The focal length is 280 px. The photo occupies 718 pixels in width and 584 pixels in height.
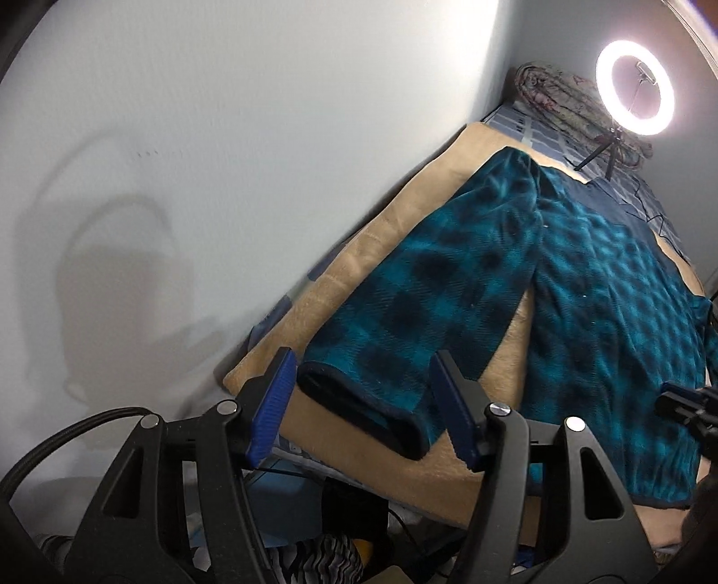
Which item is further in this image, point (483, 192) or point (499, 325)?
point (483, 192)

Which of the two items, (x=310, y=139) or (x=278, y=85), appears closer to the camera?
(x=278, y=85)

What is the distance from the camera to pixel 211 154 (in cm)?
13.0

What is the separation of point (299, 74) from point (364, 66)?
0.082 m

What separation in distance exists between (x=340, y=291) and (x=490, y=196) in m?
0.238

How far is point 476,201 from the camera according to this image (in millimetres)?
315

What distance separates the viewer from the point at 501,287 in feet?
0.828

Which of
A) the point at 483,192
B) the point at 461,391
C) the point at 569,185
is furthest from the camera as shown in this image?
the point at 569,185

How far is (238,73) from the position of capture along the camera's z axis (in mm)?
109

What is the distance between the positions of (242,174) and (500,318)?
0.785 ft

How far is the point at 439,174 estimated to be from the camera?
1.207 feet

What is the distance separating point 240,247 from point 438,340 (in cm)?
16.9

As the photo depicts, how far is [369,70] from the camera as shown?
198 mm

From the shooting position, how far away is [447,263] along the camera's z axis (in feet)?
0.852

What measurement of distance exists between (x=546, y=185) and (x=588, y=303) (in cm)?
24.0

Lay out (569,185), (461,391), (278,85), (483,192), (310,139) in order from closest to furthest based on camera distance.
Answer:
(461,391) → (278,85) → (310,139) → (483,192) → (569,185)

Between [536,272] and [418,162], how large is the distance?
0.835ft

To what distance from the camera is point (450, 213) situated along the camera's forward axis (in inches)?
11.89

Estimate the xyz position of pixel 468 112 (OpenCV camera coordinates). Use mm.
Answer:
(267, -421, 541)

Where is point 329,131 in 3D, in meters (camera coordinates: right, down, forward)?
(-0.024, -0.130, 0.209)

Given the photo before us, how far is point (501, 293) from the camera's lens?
9.75 inches

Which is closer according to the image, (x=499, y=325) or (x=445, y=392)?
(x=445, y=392)

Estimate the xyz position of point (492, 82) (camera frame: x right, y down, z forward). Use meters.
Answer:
(0.440, -0.665, 0.651)
